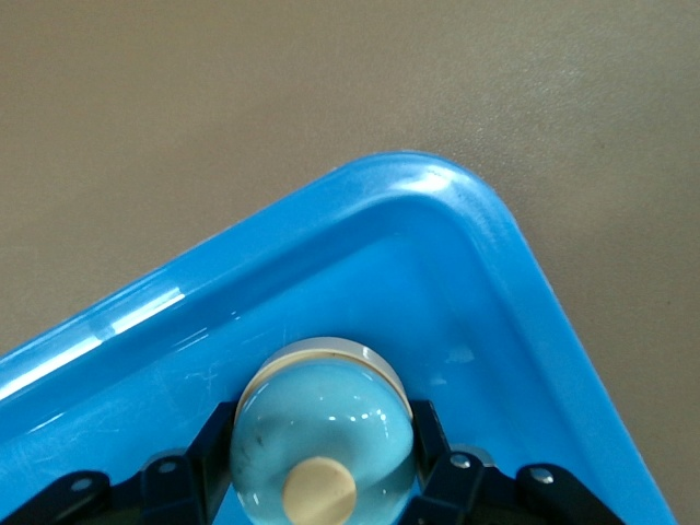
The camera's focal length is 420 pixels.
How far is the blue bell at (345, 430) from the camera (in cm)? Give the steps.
Actual size: about 5.5 cm
Opposite edges: (232, 430), (412, 430)
Apparent size = 412 - 232 = 180 px
Depth = focal length * actual size / apparent size = 420 * 5.5 / 180 = 12.8 cm
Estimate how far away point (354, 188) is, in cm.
12.1
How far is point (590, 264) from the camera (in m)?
0.15
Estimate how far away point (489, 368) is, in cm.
15.0
